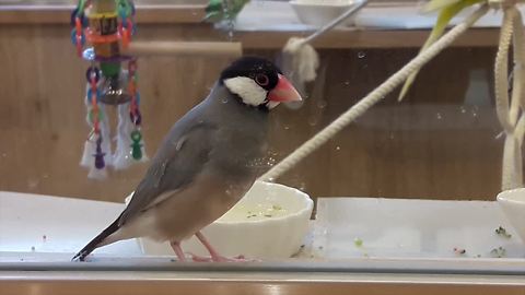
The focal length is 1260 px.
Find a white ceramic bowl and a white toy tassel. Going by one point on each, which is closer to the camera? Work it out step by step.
White ceramic bowl: pixel (255, 229), depth ≈ 66.1 cm
White toy tassel: pixel (124, 139), depth ≈ 78.1 cm
Comparison: 66.1 < 78.1
Closer to the camera: white ceramic bowl
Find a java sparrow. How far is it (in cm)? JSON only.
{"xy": [205, 160], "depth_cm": 61.2}
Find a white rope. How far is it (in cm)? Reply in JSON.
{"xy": [373, 96], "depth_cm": 83.1}
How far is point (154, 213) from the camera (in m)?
0.624
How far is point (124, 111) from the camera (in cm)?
79.6
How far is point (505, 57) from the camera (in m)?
0.820
